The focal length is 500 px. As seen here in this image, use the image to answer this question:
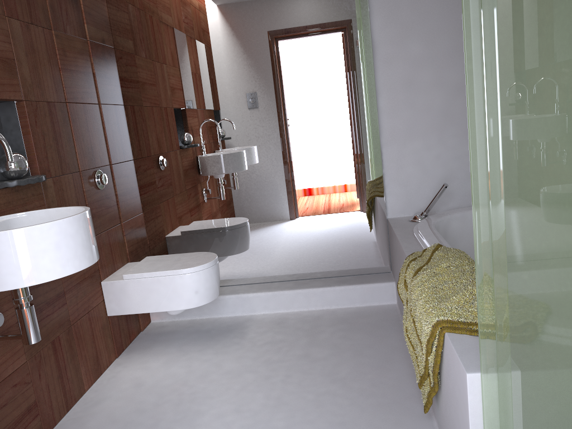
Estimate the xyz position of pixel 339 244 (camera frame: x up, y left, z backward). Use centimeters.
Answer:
(-18, -32, -290)

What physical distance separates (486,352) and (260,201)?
193cm

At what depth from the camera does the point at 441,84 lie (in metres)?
2.69

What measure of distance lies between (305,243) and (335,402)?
1.17 m

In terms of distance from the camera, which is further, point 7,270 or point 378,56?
point 378,56

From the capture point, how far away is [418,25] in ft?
8.69

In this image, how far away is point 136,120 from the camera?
288 centimetres

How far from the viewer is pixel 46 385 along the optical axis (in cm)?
192

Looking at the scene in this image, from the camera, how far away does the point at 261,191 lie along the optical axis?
2.89 m

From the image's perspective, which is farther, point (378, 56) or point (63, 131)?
point (378, 56)

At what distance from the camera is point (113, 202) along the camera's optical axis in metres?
2.63

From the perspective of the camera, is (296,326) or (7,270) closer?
(7,270)

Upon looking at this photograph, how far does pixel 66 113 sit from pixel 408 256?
1.65 meters

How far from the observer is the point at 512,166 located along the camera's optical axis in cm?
87

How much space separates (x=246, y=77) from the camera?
2.77 meters

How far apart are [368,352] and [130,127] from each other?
5.98 feet

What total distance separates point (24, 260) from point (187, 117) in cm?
163

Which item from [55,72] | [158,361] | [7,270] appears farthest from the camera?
[158,361]

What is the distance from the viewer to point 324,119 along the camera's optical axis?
2.77 m

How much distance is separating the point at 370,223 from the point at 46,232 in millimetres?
1866

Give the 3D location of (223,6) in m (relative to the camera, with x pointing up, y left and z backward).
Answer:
(1.14, 0.34, -2.71)

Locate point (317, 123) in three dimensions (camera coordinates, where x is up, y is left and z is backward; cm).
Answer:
(51, -18, -278)

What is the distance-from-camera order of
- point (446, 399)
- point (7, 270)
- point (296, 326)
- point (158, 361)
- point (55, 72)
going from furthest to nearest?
point (296, 326) > point (158, 361) > point (55, 72) > point (446, 399) > point (7, 270)
